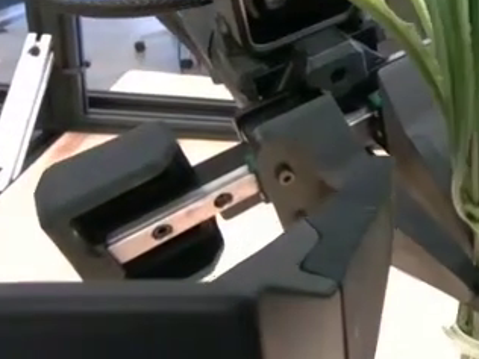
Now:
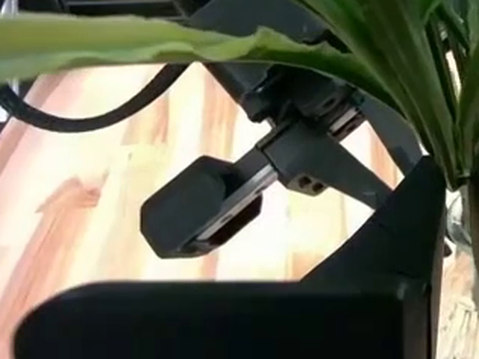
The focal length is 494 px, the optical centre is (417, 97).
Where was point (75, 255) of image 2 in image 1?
hidden
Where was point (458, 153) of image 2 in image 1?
moved
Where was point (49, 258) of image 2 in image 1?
hidden
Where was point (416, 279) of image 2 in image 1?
on the gripper
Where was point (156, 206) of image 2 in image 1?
moved
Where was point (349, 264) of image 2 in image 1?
on the gripper
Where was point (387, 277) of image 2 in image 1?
on the gripper
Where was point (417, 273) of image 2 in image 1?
on the gripper
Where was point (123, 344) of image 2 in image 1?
on the gripper
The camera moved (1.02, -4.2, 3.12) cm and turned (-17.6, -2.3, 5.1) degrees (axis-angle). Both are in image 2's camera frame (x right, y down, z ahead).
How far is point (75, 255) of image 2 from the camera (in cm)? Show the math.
Match in image 1: hidden, so can't triangulate
Depth: about 31.9 cm
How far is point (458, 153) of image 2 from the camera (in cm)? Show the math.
Match in image 1: it moved, so can't triangulate
Depth: about 10.3 cm
